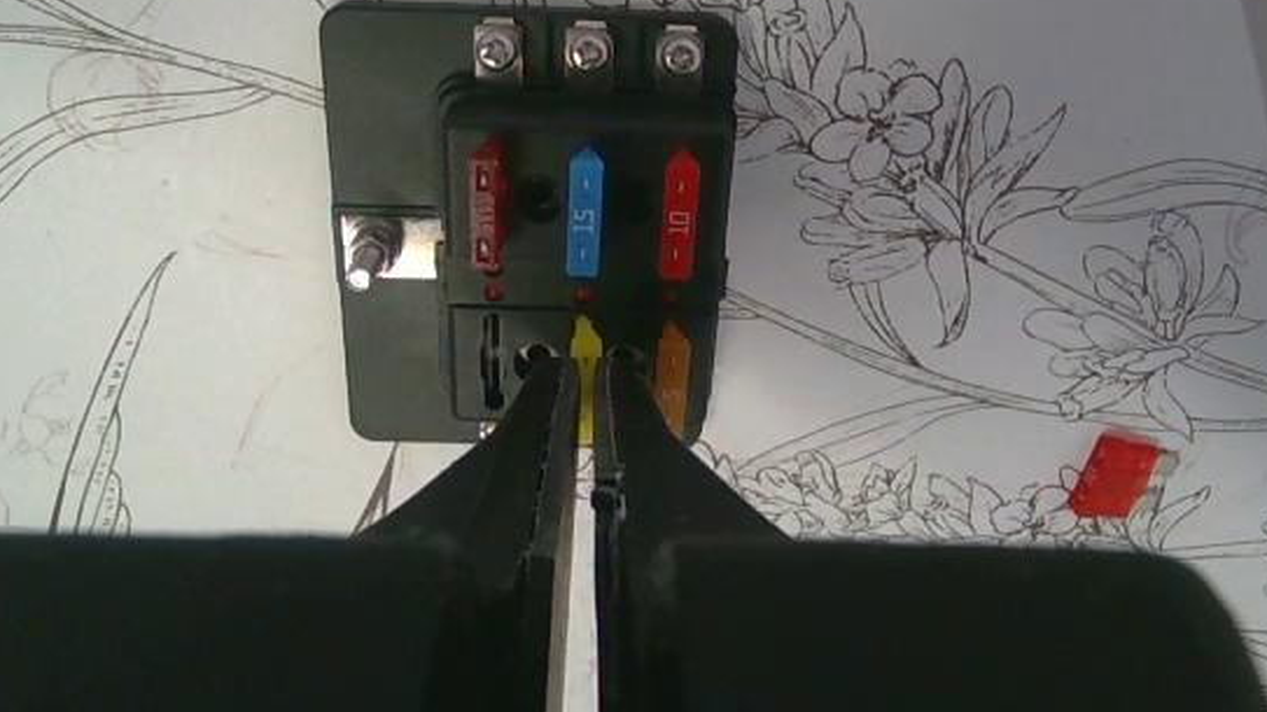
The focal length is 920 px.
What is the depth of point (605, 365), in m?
0.134
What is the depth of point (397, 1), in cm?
15.5
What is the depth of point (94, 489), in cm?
19.5
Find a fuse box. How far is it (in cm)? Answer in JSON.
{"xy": [533, 157], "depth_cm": 14.6}
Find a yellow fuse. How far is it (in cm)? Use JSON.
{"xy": [584, 339], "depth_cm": 15.5}
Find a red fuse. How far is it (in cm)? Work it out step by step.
Position in the image: (1118, 468)
Edge pixels: (1085, 464), (1141, 492)
Apparent size = sqrt((1141 - 1085)**2 + (492 - 464)**2) = 63 px
Physical size ~ 1.4 cm
Depth = focal length * physical size / apparent size = 920 * 1.4 / 63 = 20.4 cm
